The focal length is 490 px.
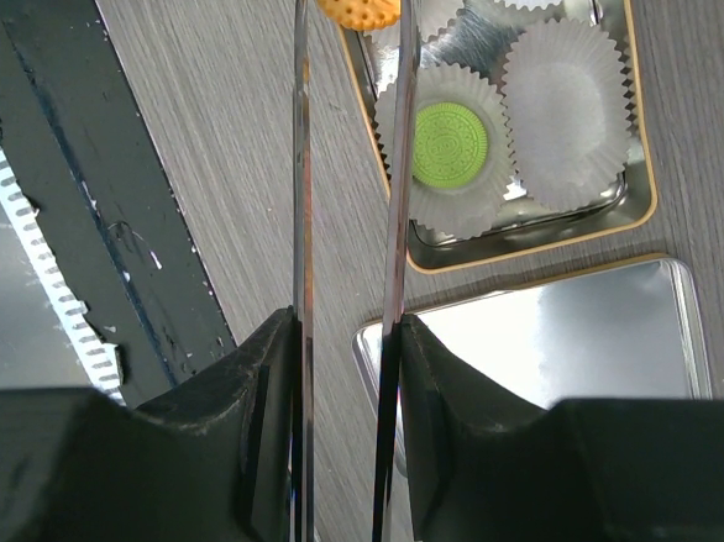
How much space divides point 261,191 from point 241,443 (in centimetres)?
23.6

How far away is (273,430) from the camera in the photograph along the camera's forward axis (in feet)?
0.328

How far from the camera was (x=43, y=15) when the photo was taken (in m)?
0.279

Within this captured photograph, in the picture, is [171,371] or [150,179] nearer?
[150,179]

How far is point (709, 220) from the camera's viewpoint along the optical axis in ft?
0.833

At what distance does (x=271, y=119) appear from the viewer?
27.8 cm

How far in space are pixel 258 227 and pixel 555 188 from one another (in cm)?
17.3

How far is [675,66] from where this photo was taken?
234 mm

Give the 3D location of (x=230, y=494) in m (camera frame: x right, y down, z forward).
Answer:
(-0.018, 0.031, 0.068)

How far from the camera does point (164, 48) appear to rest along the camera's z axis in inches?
10.83

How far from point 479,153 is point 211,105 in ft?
0.515

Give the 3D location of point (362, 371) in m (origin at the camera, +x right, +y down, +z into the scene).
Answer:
(0.000, 0.066, 0.322)

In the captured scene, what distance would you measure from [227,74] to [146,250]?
128 millimetres

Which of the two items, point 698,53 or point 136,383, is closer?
point 698,53

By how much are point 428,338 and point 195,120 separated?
0.230 m

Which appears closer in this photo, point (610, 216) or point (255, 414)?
point (255, 414)

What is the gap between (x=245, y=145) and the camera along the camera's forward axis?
0.937 feet

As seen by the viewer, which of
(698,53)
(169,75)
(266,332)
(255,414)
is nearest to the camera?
(255,414)

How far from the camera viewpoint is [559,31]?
219 mm

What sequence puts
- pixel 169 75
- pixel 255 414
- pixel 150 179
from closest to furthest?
pixel 255 414
pixel 169 75
pixel 150 179

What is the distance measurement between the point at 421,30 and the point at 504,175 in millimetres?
81

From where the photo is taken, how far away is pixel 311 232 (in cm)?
29.8

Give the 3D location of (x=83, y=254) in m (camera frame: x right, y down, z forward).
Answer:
(-0.191, -0.011, 0.329)
